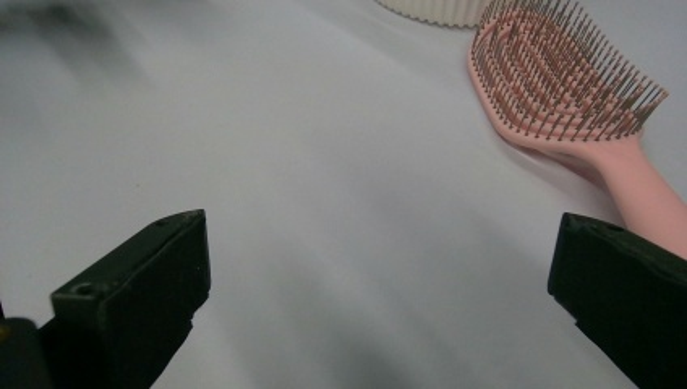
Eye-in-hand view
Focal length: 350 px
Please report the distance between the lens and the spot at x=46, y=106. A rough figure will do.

24 cm

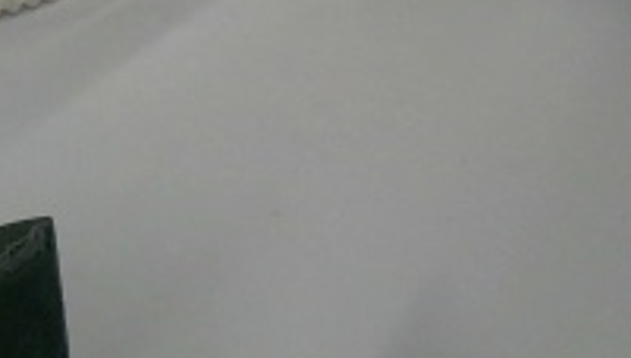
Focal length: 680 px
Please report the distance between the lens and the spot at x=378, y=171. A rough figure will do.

23 cm

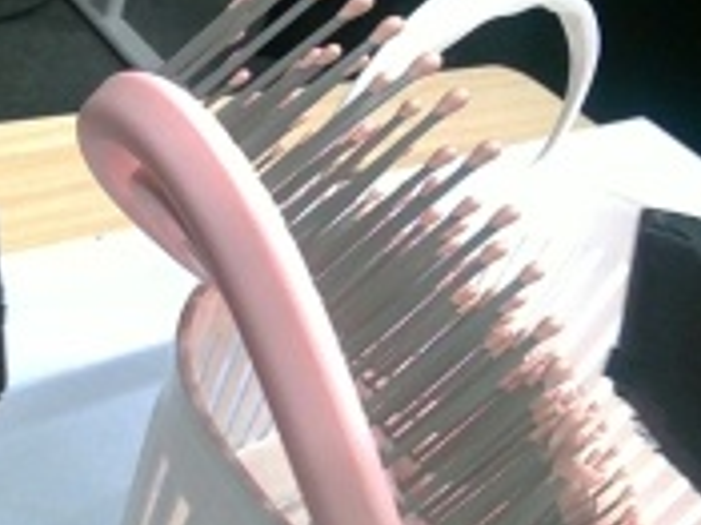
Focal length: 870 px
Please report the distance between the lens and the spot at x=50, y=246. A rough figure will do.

32 cm

